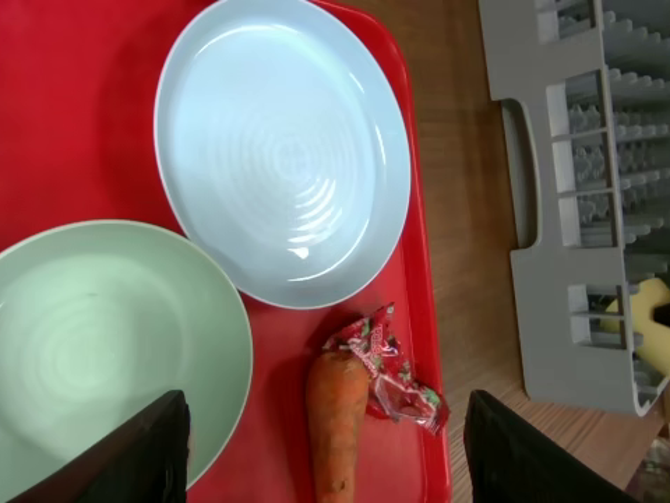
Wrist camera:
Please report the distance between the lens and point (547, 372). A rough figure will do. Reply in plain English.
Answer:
Maybe 46 cm.
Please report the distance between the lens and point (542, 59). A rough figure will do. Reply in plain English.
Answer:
Maybe 41 cm.
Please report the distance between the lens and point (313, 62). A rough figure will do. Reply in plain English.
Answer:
Maybe 29 cm.
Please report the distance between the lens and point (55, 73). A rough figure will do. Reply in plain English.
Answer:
Maybe 20 cm.
